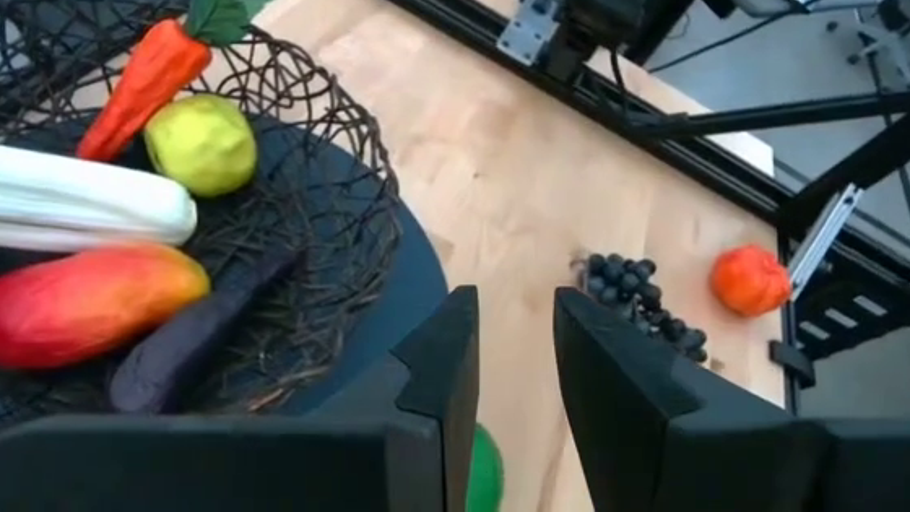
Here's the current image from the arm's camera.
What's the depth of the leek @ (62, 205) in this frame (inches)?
From the lens, the leek @ (62, 205) is about 11.7 inches away.
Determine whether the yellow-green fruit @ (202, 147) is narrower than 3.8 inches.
Yes
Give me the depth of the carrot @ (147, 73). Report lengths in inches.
The distance from the camera to the carrot @ (147, 73) is 14.1 inches.
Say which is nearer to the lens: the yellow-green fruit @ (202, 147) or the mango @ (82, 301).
From the camera's viewpoint, the closer of the yellow-green fruit @ (202, 147) and the mango @ (82, 301) is the mango.
